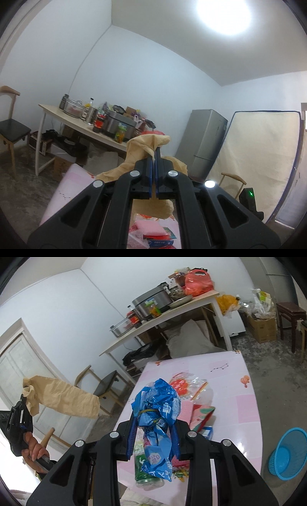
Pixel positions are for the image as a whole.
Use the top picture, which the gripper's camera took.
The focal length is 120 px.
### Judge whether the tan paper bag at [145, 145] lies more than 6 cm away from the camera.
yes

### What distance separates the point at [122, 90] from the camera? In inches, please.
In this image, the depth of the point at [122, 90] is roughly 83.2 in.

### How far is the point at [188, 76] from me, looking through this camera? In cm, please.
Seen from the camera, the point at [188, 76] lies at a depth of 250.0 cm.

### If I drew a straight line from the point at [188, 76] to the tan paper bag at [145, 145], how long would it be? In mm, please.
The point at [188, 76] and the tan paper bag at [145, 145] sit about 2742 mm from each other.

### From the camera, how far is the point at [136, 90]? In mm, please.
The point at [136, 90] is at a depth of 2188 mm.

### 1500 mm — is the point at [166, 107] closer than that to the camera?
no

